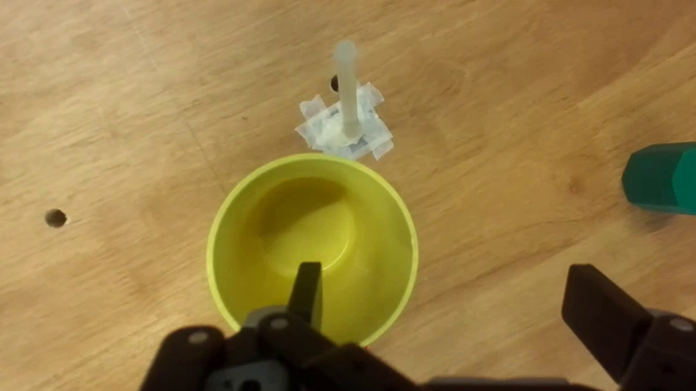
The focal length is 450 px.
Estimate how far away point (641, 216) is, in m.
0.280
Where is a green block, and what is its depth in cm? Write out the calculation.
Pixel: (682, 177)
Edges: (679, 143), (679, 213)
Size in the image = 213 - 143 = 70 px
True size ≈ 3.8 cm
Depth = focal length × true size / size in the image = 450 × 3.8 / 70 = 24.4 cm
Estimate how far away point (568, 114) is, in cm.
26.5
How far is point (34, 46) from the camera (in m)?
0.218
